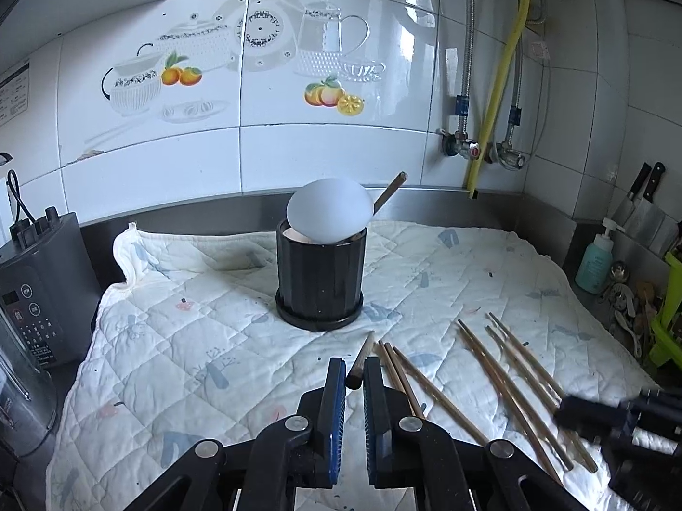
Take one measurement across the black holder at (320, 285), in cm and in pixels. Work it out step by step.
Physical span ≈ 9.8 cm
Opposite edges: (278, 274), (361, 278)
Span in the image = √((361 - 278)² + (278 - 274)²) = 83 px
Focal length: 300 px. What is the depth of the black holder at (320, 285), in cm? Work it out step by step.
Depth = focal length · physical span / span in the image = 300 · 9.8 / 83 = 35.4 cm
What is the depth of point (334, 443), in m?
0.076
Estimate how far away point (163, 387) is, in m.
0.247
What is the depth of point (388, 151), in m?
0.493
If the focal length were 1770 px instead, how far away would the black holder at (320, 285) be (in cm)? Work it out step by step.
Depth = focal length · physical span / span in the image = 1770 · 9.8 / 83 = 209.0 cm
